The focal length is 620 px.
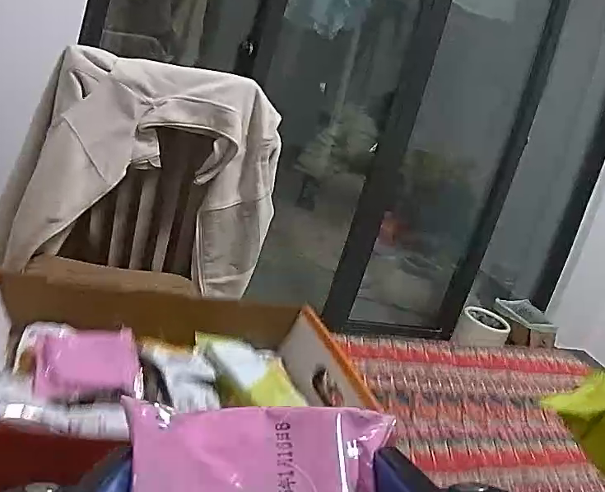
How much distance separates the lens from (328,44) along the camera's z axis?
2098 millimetres

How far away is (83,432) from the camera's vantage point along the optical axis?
35.5cm

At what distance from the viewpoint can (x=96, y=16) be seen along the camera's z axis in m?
1.745

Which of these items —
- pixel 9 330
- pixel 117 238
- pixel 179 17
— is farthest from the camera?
pixel 179 17

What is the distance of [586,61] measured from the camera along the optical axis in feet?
8.202

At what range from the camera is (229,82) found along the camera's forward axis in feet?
4.090

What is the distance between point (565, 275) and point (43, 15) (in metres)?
2.486

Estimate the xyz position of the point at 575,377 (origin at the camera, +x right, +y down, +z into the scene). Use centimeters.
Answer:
(42.6, 19.2, 87.2)

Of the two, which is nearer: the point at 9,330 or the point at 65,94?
the point at 9,330

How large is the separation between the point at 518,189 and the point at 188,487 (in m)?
2.710

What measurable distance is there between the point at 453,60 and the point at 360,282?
0.951 meters

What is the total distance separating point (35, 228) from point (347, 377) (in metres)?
0.844

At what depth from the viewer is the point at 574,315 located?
9.340 feet

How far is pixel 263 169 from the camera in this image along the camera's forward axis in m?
1.309

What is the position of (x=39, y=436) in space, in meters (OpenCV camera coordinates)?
(-0.164, 0.116, 0.345)

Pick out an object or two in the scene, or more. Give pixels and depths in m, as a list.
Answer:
- yellow-green packet (253,379): 0.523 m
- chair (158,222): 1.302 m
- beige jacket (100,132): 1.165 m

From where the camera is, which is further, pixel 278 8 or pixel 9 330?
pixel 278 8

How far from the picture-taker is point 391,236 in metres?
2.481
